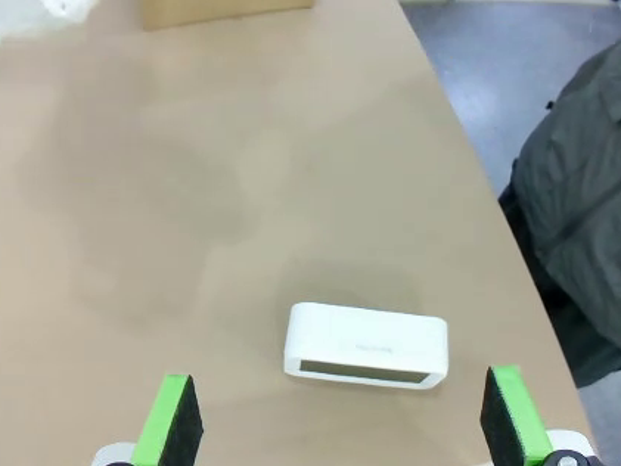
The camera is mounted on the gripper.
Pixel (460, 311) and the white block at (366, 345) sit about 14.3 centimetres from each other.
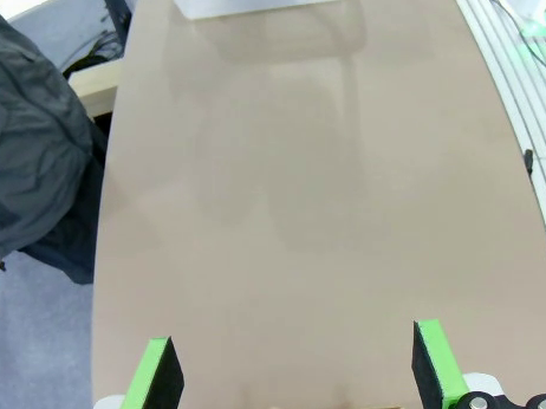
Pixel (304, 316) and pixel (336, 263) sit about 7.4 centimetres from each other.
